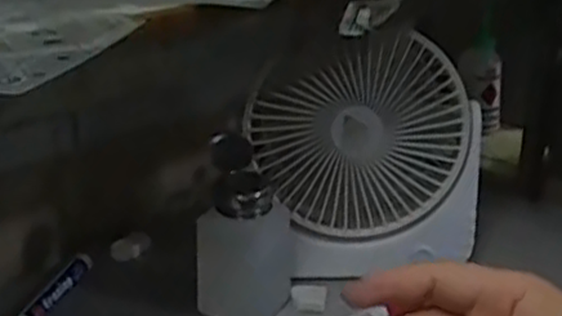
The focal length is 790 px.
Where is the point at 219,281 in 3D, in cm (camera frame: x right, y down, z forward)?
(-4.3, 8.7, 56.1)

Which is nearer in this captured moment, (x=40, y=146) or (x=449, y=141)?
(x=449, y=141)

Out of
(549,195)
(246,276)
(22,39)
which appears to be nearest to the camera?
(22,39)

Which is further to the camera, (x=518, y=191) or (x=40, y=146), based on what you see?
(x=518, y=191)

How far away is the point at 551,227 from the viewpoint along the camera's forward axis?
77.3 centimetres

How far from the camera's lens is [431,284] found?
1.140 feet

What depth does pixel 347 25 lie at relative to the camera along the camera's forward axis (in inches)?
17.64

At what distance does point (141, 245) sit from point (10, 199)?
0.378ft

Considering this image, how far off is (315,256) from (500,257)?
294mm

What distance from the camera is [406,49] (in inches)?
21.76

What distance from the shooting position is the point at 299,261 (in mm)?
607

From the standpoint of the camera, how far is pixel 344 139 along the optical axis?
587mm

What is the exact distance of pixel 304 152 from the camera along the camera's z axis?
60.7cm

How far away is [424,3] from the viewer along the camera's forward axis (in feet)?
2.793

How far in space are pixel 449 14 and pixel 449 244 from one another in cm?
31.5

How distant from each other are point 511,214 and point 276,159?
1.006 feet

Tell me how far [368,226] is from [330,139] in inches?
3.18

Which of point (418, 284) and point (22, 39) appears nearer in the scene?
point (22, 39)

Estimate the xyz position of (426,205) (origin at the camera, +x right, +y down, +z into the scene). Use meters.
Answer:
(0.112, 0.037, 0.610)

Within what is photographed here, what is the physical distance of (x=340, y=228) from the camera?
0.612m

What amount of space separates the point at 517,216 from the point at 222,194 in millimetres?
378

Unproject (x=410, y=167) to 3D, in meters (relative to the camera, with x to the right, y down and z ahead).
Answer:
(0.099, 0.007, 0.604)

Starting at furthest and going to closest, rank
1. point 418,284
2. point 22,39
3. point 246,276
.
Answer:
point 246,276
point 418,284
point 22,39
